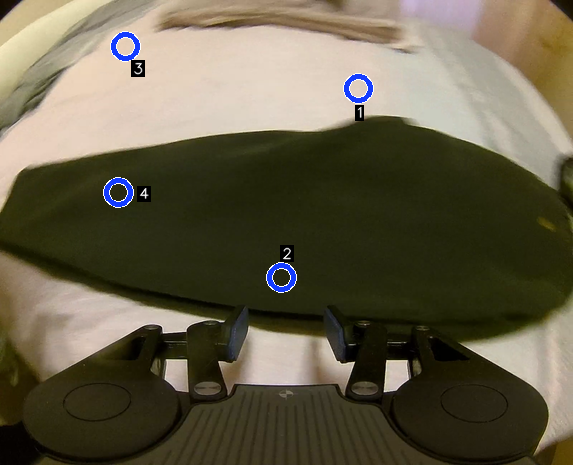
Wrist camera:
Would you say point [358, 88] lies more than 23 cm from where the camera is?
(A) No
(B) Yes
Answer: B
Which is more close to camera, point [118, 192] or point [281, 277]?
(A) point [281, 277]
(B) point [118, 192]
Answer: A
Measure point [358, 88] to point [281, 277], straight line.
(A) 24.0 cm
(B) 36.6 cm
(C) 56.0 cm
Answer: B
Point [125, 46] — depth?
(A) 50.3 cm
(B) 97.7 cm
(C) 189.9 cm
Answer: A
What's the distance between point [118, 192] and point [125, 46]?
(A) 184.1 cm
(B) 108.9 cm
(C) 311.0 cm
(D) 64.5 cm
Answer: D
